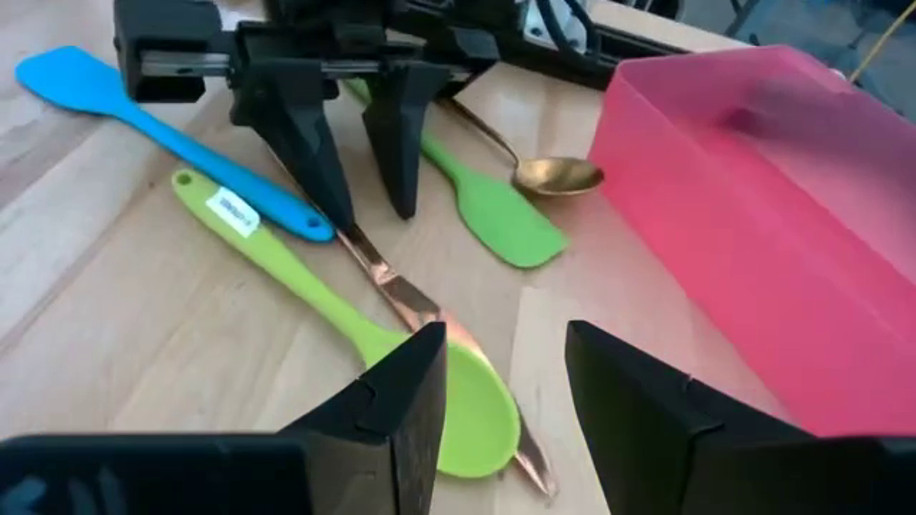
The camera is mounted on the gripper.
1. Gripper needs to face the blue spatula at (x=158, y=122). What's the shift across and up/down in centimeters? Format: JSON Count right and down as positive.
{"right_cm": -17.4, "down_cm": -3.8}
